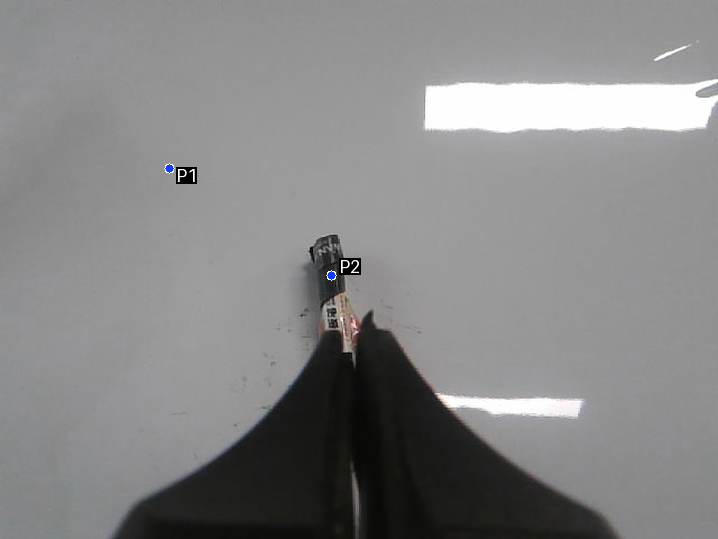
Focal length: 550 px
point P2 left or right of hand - Left
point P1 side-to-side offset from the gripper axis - Left: 13.4 centimeters
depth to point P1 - 40.5 centimeters
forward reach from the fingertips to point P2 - 23.3 centimeters
